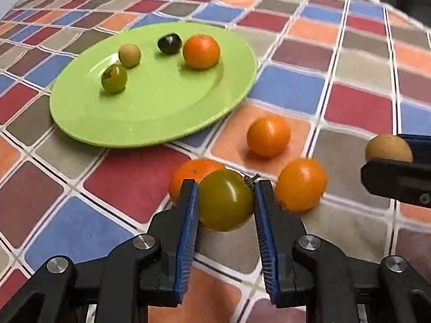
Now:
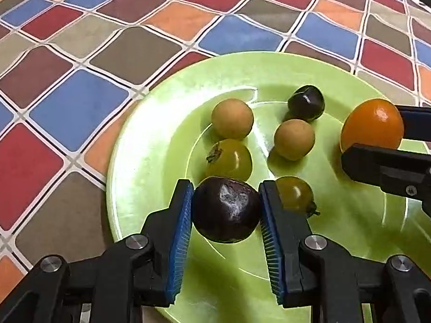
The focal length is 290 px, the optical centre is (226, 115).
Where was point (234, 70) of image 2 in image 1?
[134, 37]
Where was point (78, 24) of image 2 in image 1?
[58, 34]
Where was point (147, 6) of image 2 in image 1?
[101, 19]
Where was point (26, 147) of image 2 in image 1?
[21, 92]
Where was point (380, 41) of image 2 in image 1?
[266, 10]
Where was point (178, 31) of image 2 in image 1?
[116, 28]
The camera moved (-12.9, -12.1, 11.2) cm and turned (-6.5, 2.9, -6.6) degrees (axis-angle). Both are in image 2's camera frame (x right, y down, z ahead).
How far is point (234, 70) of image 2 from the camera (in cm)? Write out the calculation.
In image 1: (134, 37)
Lens distortion: too large to triangulate
Depth by eye: about 22.4 cm
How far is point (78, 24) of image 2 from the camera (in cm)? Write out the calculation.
In image 1: (58, 34)
Lens distortion: too large to triangulate
Depth by eye: about 29.3 cm
